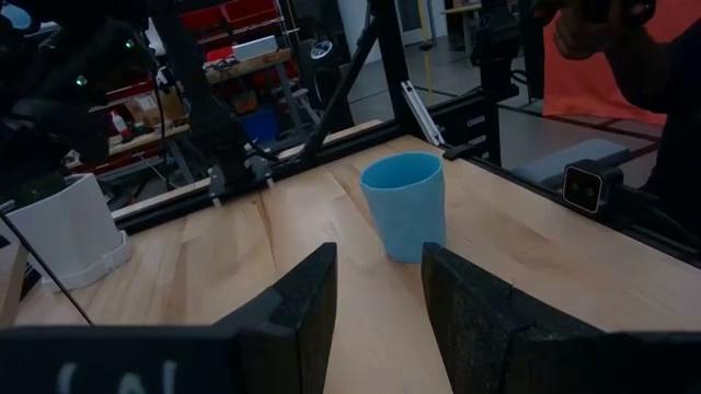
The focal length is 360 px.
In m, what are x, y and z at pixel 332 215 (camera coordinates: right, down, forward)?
(-0.030, 0.022, 0.532)

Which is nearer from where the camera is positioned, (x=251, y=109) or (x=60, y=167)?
(x=60, y=167)

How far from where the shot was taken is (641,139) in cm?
227.6

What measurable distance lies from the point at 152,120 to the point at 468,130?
8.955 feet

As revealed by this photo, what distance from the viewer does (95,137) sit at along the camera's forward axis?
0.267 metres

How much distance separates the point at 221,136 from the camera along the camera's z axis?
638 mm

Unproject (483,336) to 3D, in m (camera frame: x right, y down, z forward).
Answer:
(0.025, 0.026, 0.068)

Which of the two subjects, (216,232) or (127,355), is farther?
(216,232)

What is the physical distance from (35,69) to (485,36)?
74.8 centimetres

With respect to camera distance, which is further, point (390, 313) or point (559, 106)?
point (559, 106)

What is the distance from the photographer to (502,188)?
1.565ft

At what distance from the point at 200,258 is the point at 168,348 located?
0.526m

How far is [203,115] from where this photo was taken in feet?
2.025

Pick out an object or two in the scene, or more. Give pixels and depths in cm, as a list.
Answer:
- blue mug (404, 205): 34.5 cm

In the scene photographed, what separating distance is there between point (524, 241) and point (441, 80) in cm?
414.0

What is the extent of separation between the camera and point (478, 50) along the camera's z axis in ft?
2.522

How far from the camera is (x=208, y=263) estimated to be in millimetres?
499

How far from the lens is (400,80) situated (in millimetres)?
714
